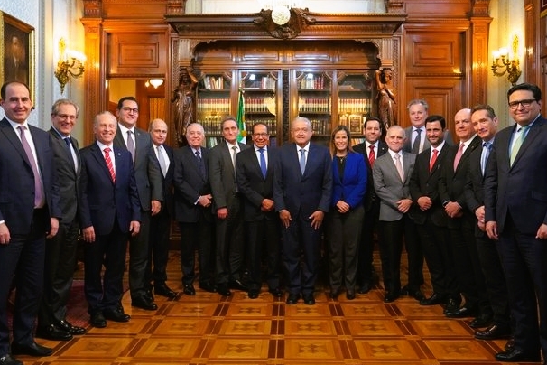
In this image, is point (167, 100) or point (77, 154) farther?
point (167, 100)

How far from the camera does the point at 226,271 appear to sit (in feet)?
14.1

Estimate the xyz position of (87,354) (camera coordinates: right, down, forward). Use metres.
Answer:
(-1.08, 1.00, 2.92)

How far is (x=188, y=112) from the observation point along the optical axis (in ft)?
21.1

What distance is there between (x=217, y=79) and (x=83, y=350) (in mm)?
4505

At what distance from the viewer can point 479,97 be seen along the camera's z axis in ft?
21.7

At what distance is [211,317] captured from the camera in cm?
363

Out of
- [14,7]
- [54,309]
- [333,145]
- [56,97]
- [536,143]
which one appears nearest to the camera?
[536,143]

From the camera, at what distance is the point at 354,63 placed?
674 cm

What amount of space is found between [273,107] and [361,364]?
448 centimetres

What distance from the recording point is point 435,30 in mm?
6656

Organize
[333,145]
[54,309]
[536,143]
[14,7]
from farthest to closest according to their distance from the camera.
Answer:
1. [14,7]
2. [333,145]
3. [54,309]
4. [536,143]

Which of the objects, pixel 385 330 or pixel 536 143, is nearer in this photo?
pixel 536 143

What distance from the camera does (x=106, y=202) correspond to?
341 centimetres

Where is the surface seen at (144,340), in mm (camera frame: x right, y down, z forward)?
(-811, 994, 3162)

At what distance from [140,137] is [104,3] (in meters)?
3.74

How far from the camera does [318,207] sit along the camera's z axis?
13.2 ft

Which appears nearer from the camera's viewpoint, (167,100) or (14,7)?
(14,7)

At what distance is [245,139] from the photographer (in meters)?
6.69

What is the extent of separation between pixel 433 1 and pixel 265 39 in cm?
229

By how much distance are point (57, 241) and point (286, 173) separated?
5.82 feet

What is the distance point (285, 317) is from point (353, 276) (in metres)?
0.82

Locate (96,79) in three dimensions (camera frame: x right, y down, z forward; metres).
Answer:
(-2.37, -1.37, 6.74)
